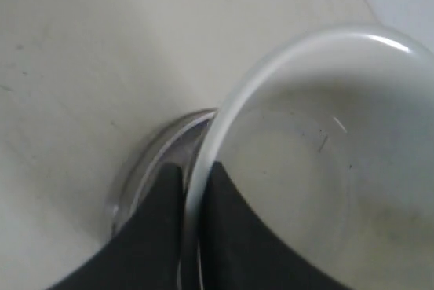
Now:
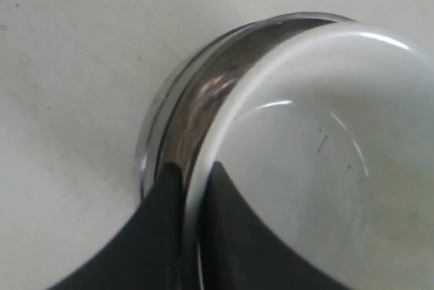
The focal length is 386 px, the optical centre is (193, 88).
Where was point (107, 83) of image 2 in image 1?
[84, 142]
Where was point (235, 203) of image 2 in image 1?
on the gripper
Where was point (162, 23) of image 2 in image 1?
[134, 98]
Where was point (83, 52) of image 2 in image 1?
[69, 115]
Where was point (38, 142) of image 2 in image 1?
[21, 186]
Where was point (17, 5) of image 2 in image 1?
[23, 73]
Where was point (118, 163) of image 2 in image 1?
[84, 210]
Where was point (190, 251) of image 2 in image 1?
on the gripper
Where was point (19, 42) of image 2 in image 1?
[20, 101]
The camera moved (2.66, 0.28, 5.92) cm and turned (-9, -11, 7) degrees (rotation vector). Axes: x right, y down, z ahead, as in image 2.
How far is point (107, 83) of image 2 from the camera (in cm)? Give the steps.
In image 1: (84, 142)
Lens distortion: small
Corrected for the turn = (84, 142) rotated by (9, 11, -7) degrees = (165, 88)
Shift in x = 165 - 107 = 58 px
Pixels from centre = 165 - 193 = -28 px
Depth = (focal length × move right - pixels from centre × move ahead) / shift = (386 × 2.66 - (-28) × 5.92) / 58 = (1026.76 - (-165.76)) / 58 = 1192.52 / 58 = 20.6 cm
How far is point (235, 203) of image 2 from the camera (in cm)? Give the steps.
In image 1: it moves with the camera, so can't triangulate
Depth by eye ≈ 9.1 cm
